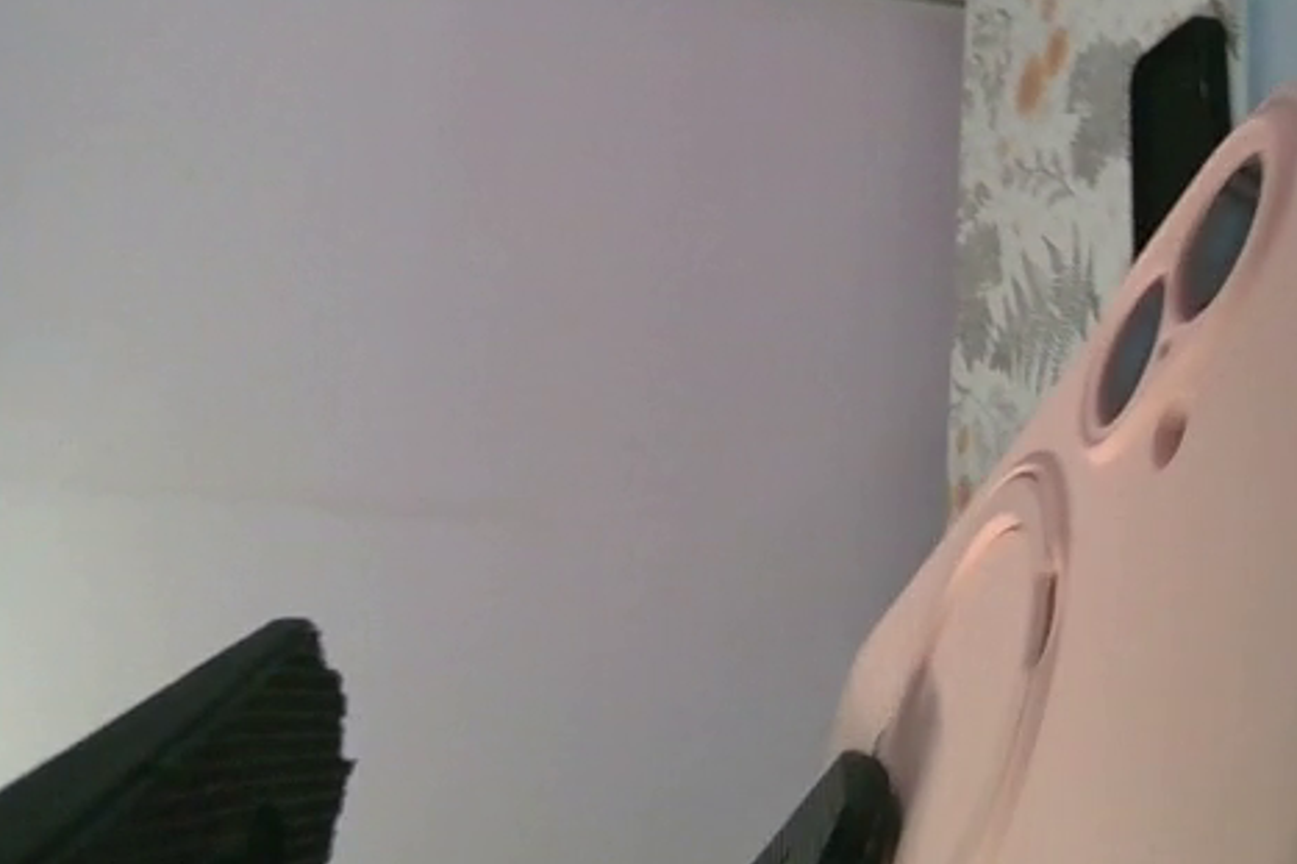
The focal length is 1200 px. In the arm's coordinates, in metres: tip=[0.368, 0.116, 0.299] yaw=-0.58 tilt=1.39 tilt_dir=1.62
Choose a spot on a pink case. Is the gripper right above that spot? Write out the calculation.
Pink case: at (1190, 684)
Where the gripper would land: (1067, 698)
Offset right in the picture: about 0.021 m
Offset up in the picture: about -0.002 m
Picture right, in the arm's axes = (cos(yaw), sin(yaw)) = (cos(-0.58), sin(-0.58)) = (0.836, -0.548)
Picture up, in the arm's axes = (-sin(yaw), cos(yaw)) = (0.548, 0.836)
Move = offset right * picture right + offset up * picture up = 0.021 * (0.836, -0.548) + (-0.002) * (0.548, 0.836) = (0.016, -0.013) m
Target = tip + move = (0.368, 0.116) + (0.016, -0.013) = (0.384, 0.103) m
Length of the move = sqrt(0.016^2 + (-0.013)^2) = 0.021 m
Lined up (within 0.02 m)? 0.021 >= 0.02, so no
